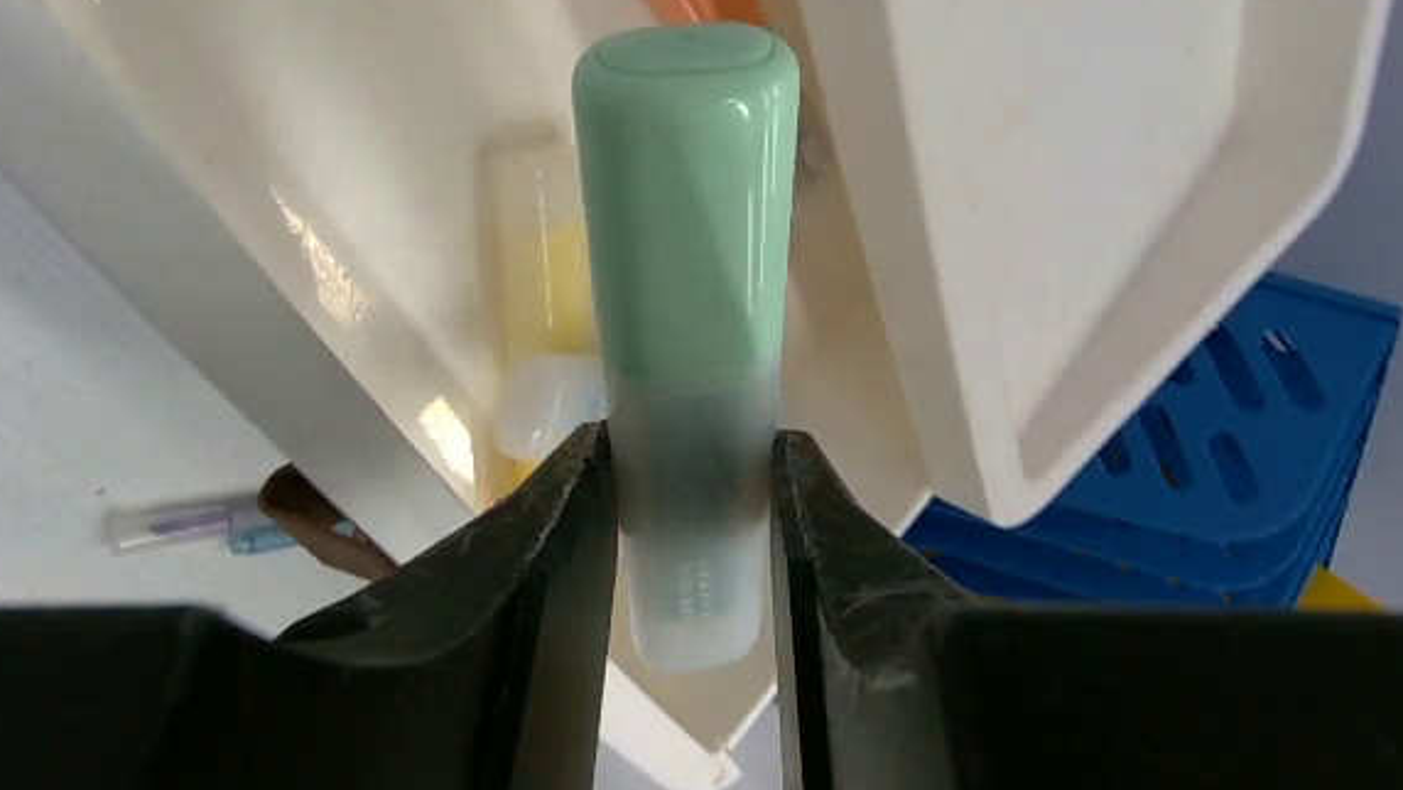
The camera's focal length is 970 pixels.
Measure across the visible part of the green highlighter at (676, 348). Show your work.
Physical size ≈ 2.2 cm
Endpoints: (602, 348), (781, 348)
Size in pixels = 781 − 602 = 179 px
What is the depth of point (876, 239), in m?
0.203
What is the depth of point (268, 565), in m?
0.393
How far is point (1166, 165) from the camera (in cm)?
30.5
